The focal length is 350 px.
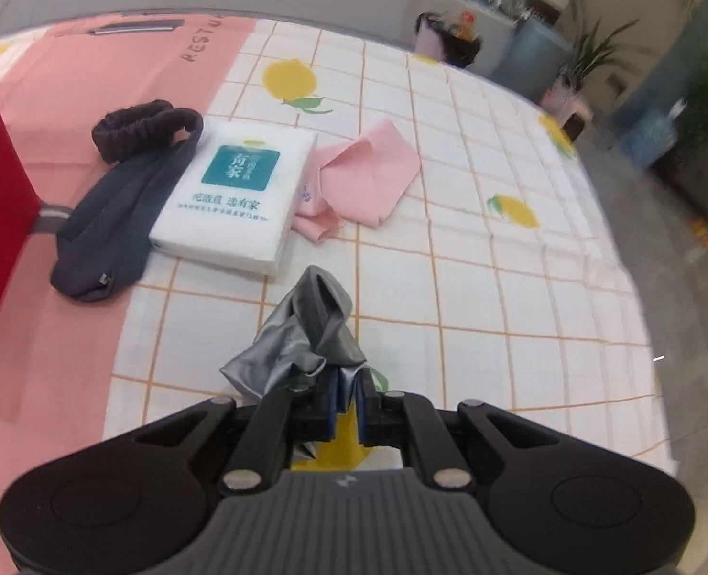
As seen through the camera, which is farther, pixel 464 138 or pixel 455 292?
pixel 464 138

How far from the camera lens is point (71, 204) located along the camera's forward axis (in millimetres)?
159

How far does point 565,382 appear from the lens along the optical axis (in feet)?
0.65

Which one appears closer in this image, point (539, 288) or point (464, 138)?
point (539, 288)

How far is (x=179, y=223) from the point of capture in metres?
0.17

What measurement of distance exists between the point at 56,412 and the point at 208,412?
0.12 m

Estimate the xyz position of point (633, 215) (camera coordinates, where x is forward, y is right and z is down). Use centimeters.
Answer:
(126.6, 129.9, -33.8)

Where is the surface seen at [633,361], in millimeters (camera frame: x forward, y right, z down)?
(232, 238, 62)

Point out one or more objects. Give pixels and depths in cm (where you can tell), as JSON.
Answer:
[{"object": "crumpled grey cloth", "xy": [305, 337], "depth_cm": 11.1}, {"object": "scrunched band", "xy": [124, 198]}, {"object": "white tissue pack", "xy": [239, 193], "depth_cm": 17.4}, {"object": "folded pink cloth", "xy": [364, 174], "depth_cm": 22.3}, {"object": "lemon-print tabletop", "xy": [497, 280], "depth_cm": 21.8}]

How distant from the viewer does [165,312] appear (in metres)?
0.15

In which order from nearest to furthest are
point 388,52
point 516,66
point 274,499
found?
point 274,499, point 388,52, point 516,66

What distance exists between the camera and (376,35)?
1.23 metres

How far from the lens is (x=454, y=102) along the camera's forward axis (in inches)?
12.32

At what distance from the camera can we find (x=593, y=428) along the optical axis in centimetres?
19.1

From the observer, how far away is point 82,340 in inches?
5.27

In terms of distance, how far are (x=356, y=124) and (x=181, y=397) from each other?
0.22 metres

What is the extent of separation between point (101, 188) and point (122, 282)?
59 millimetres

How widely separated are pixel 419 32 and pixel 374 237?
4.007 feet
